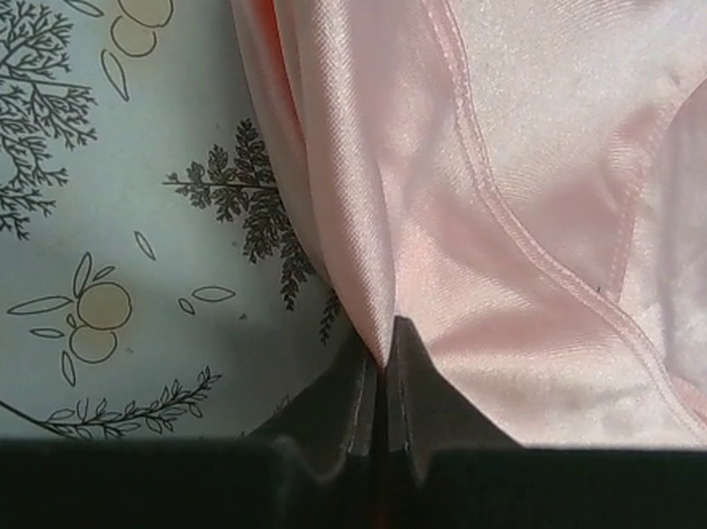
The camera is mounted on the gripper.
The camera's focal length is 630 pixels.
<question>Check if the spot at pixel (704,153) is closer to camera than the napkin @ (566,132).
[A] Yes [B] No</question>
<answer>B</answer>
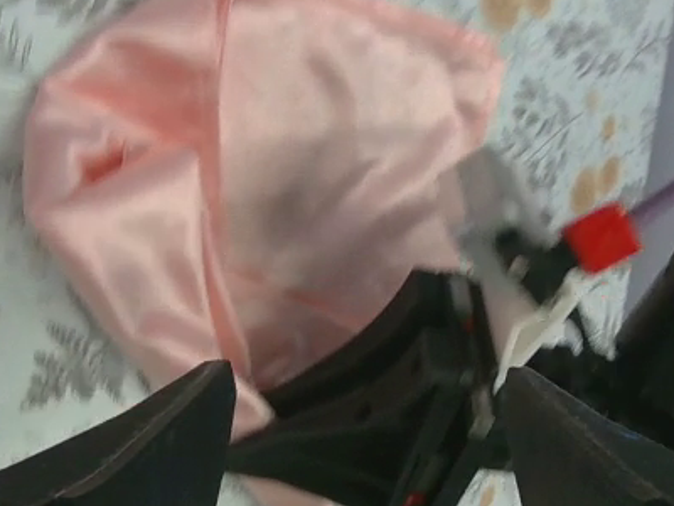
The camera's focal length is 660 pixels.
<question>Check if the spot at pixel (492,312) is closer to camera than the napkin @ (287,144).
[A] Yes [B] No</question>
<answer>A</answer>
